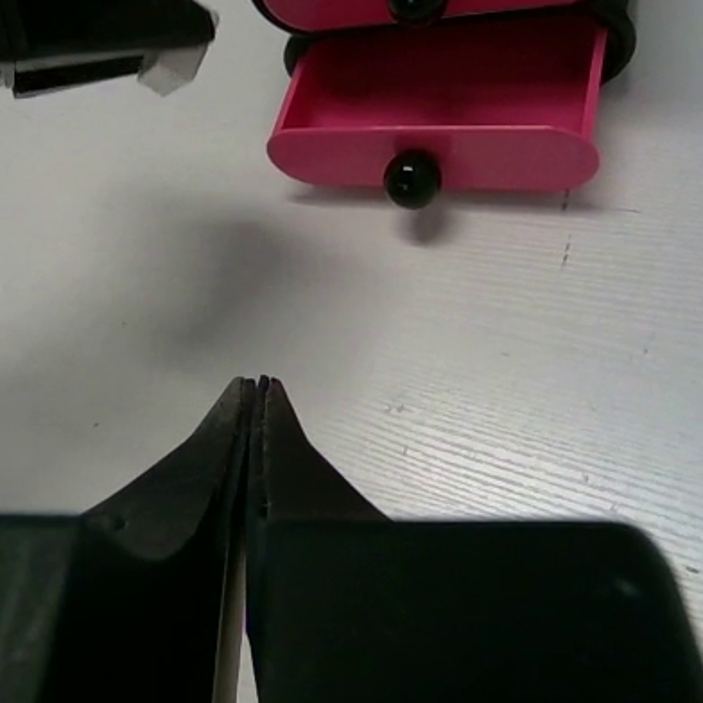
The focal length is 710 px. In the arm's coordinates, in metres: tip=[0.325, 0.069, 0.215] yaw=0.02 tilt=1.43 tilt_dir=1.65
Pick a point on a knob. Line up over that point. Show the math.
Knob: pixel (413, 180)
Going straight down, the gripper lands at: (437, 571)
Offset right in the image ≈ 0.015 m, ignoring height (the point only appears left of the landing spot because of the viewpoint)
Offset up in the image ≈ 0.183 m
Image right, in the arm's axes = (cos(yaw), sin(yaw)) = (cos(0.02), sin(0.02)) = (1.000, 0.020)
Image up, in the arm's axes = (-sin(yaw), cos(yaw)) = (-0.020, 1.000)
Move = offset right × image right + offset up × image up = 0.015 × (1.000, 0.020) + 0.183 × (-0.020, 1.000) = (0.011, 0.183) m
Target = tip + move = (0.325, 0.069) + (0.011, 0.183) = (0.336, 0.252) m
Length of the move = √(0.011² + 0.183²) = 0.183 m
Already lined up (within 0.02 m)? 0.183 ≥ 0.02, so no
